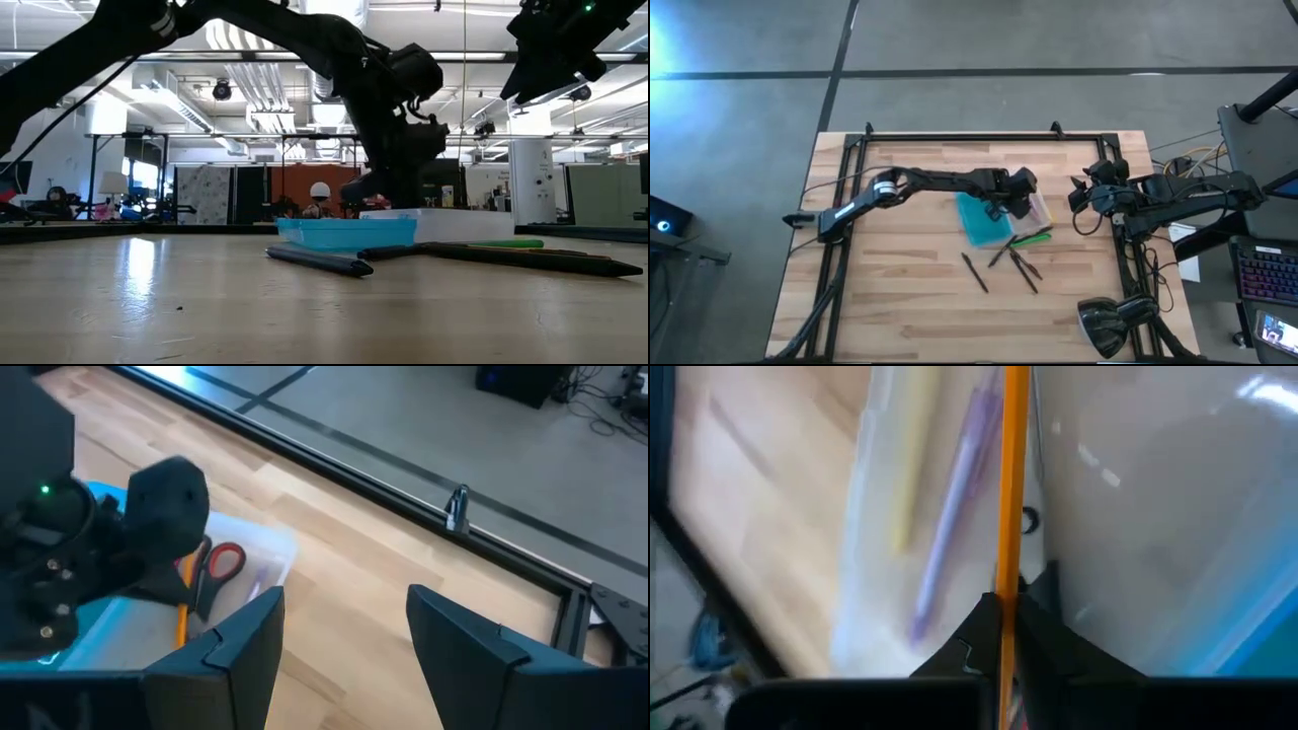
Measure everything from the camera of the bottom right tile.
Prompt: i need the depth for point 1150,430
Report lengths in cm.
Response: roughly 10.7cm

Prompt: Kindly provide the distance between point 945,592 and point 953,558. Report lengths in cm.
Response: roughly 2.0cm

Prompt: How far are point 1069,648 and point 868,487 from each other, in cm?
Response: roughly 14.6cm

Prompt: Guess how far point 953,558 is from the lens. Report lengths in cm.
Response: roughly 16.1cm

